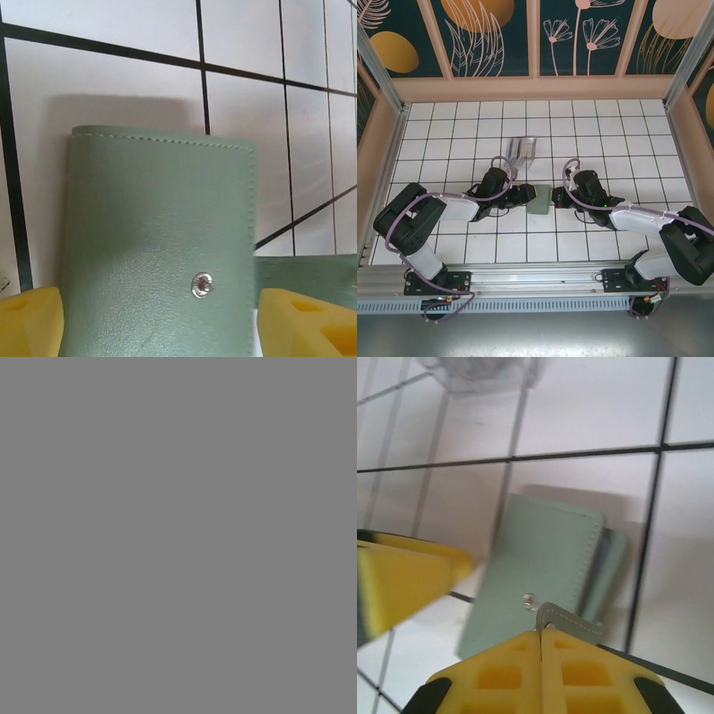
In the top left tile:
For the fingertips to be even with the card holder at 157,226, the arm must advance 27mm.
